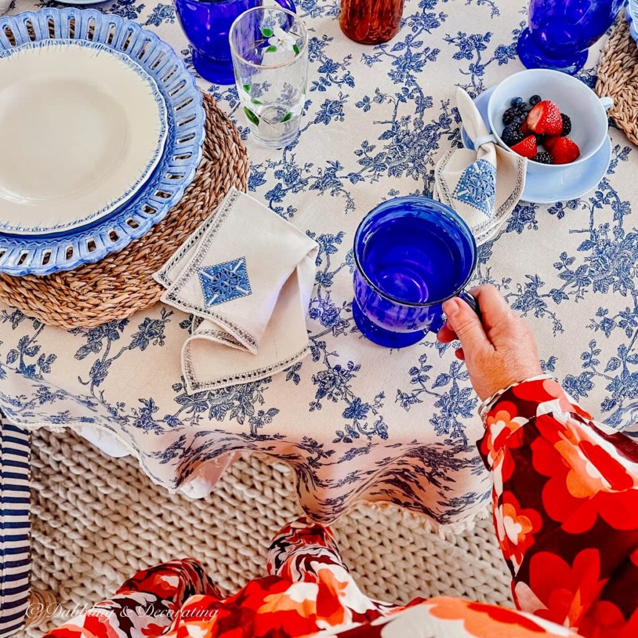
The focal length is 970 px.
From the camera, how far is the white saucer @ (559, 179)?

954 millimetres

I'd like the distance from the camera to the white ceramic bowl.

980 millimetres

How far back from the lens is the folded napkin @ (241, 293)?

890 millimetres

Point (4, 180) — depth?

914 millimetres

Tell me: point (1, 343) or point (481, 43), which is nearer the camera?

Point (1, 343)

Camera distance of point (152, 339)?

903 millimetres

